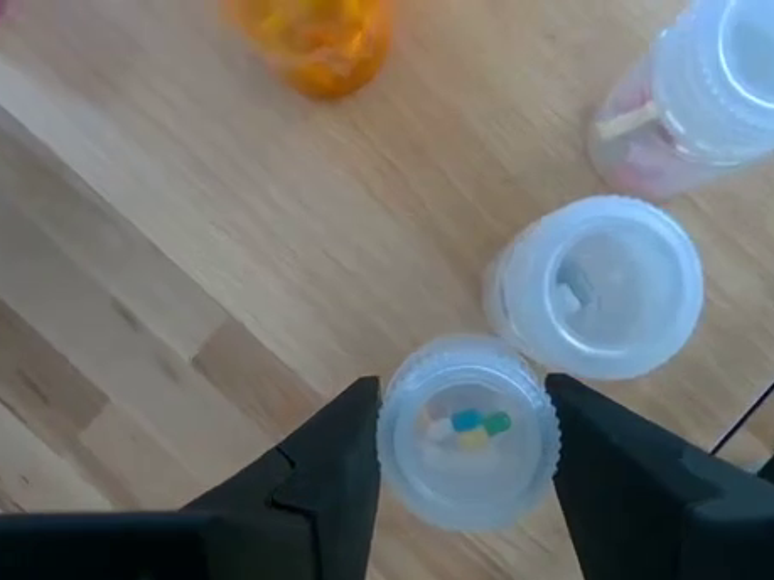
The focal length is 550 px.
- Gripper needs to go left or right to reach the wider orange bottle?
= left
- Please report the distance between the fingertips and the white cap at (467,430). Answer in cm. Just the number.
= 1.2
- Point the gripper at the wider orange bottle: going by the camera picture, up or down?
= up
